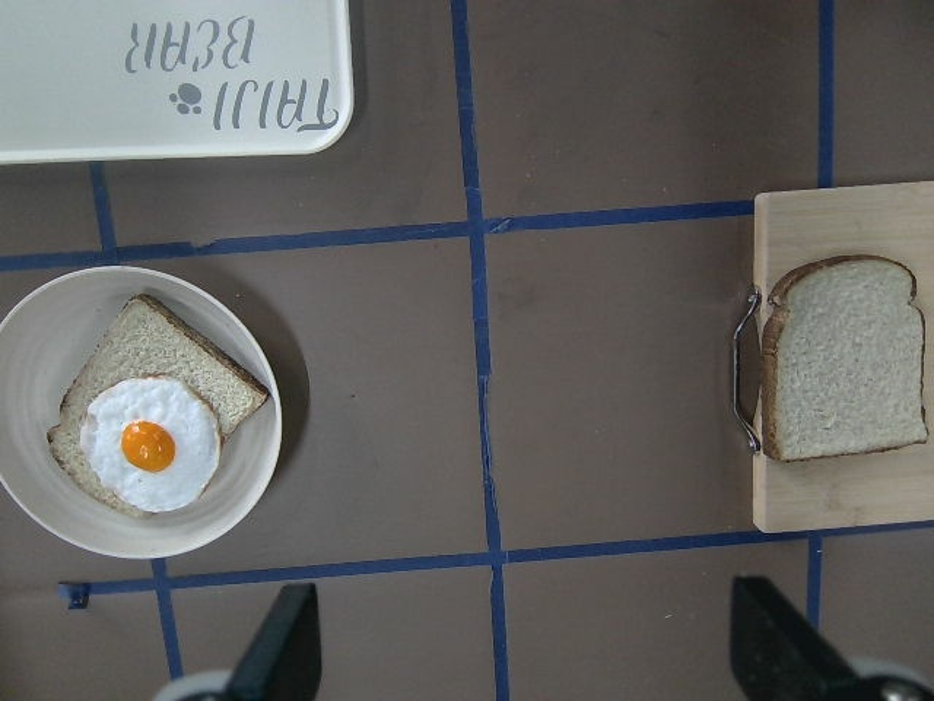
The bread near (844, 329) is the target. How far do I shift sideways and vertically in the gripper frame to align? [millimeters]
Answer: Move the gripper 233mm to the right and 40mm up.
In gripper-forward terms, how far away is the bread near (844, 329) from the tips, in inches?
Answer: About 11.5in, forward only.
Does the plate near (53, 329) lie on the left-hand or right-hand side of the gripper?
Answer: Hmm, left.
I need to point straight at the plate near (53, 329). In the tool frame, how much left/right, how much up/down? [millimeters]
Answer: To line the gripper up with the plate near (53, 329) in its own frame, it should move 288mm to the left and 40mm up.
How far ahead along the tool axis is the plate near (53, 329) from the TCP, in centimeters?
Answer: Estimated 29.2cm.
